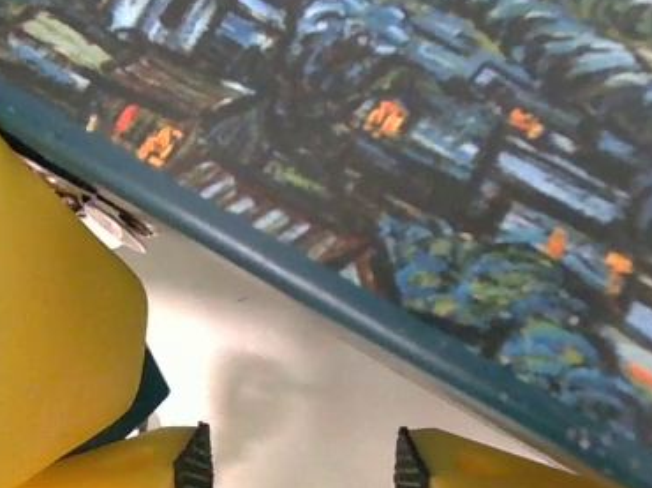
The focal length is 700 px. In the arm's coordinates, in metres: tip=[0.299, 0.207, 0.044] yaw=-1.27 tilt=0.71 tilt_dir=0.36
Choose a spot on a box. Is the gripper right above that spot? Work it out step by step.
Box: pixel (471, 57)
Where the gripper would land: (308, 443)
Gap right in the image: about 0.017 m
Gap up in the image: about 0.038 m
Image right, in the arm's axes = (cos(yaw), sin(yaw)) = (cos(-1.27), sin(-1.27)) = (0.296, -0.955)
Image up, in the arm's axes = (-sin(yaw), cos(yaw)) = (0.955, 0.296)
Move = gap right * image right + gap up * image up = 0.017 * (0.296, -0.955) + 0.038 * (0.955, 0.296) = (0.041, -0.005) m
Target = tip + move = (0.299, 0.207) + (0.041, -0.005) = (0.340, 0.202) m
Length of the move = sqrt(0.041^2 + (-0.005)^2) = 0.041 m
Lined up (within 0.02 m)? 0.041 >= 0.02, so no
